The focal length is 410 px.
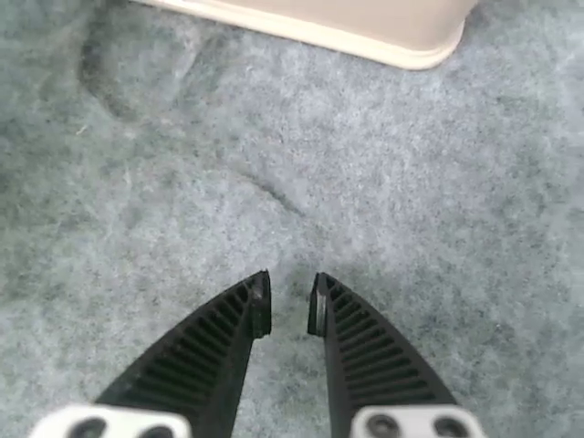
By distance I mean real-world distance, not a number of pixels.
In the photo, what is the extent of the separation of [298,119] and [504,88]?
0.247 ft

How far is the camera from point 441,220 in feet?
0.471

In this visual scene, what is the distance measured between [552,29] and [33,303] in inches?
8.16

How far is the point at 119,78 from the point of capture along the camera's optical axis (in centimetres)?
14.6

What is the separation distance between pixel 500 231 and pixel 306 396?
0.086 m

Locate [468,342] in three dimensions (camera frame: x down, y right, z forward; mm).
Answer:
(42, 60, 138)

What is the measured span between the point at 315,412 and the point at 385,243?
60 millimetres

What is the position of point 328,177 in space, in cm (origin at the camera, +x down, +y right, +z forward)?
(-1.3, 1.4, 14.4)

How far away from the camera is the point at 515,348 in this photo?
0.138 meters

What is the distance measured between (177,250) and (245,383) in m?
0.049

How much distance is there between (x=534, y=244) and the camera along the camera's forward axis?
143mm

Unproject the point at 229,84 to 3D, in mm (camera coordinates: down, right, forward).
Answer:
(-46, -21, 148)

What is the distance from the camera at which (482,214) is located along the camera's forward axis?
0.473 ft

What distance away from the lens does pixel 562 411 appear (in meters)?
0.136

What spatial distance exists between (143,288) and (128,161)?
1.73 inches

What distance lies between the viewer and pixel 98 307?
0.136m

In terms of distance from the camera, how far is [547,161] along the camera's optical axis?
5.80 inches

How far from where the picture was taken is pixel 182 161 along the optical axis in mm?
143
